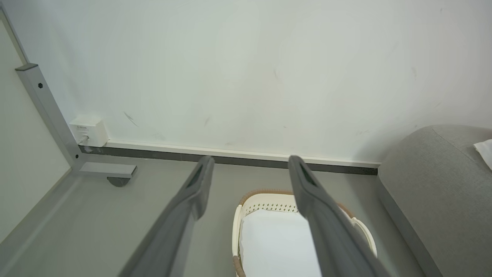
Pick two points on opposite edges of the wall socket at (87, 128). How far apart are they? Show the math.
True size ~ 11.7 cm
Opposite edges: (82, 115), (95, 146)
Size in pixels = sqrt((95 - 82)**2 + (146 - 115)**2) = 34 px
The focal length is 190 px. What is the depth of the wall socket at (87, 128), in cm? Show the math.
Depth = focal length * true size / size in pixels = 190 * 11.7 / 34 = 65.4 cm
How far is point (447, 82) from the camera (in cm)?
57.1
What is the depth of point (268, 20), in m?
0.477
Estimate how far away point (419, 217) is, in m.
0.486
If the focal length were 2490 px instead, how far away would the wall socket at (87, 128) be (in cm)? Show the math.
Depth = focal length * true size / size in pixels = 2490 * 11.7 / 34 = 856.9 cm
